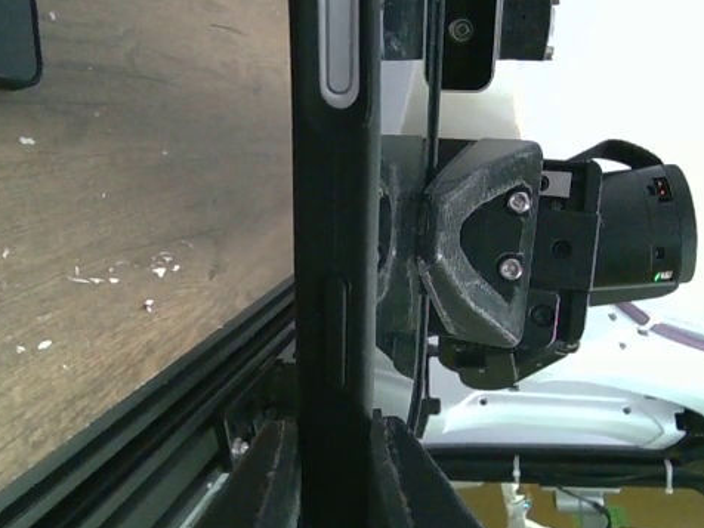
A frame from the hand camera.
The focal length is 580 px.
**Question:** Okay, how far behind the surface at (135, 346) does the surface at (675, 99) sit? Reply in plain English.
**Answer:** Depth difference is 318 millimetres.

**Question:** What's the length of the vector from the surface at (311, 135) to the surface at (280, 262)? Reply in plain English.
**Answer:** It's about 534 millimetres.

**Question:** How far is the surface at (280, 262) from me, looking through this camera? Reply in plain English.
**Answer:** It's 603 millimetres away.

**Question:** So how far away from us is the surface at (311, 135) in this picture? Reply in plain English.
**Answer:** It's 73 millimetres away.

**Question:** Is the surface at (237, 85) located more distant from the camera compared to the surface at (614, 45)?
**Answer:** no

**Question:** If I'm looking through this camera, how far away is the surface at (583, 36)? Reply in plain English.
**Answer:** 687 millimetres from the camera.

